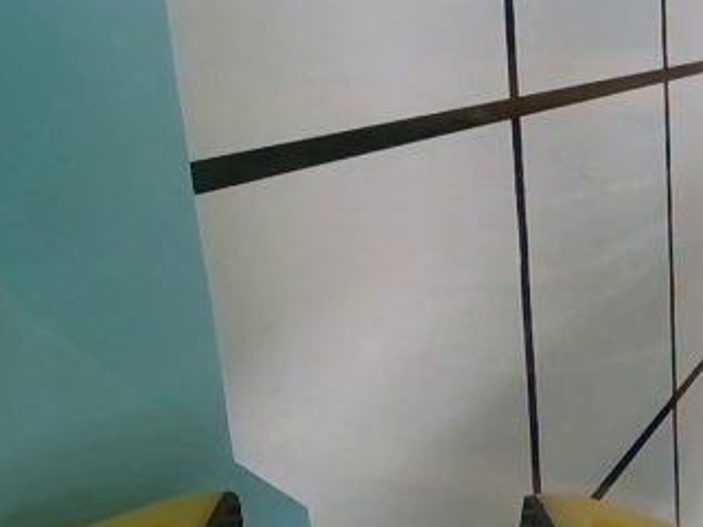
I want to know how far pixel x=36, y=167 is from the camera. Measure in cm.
~8.5 cm.

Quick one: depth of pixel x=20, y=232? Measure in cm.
~8.5 cm.

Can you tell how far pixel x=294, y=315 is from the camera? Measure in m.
~0.120 m.

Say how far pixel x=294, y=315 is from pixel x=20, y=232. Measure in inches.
~1.7 in.

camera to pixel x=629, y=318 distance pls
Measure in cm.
~23.2 cm.

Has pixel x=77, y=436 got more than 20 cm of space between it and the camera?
Nope.

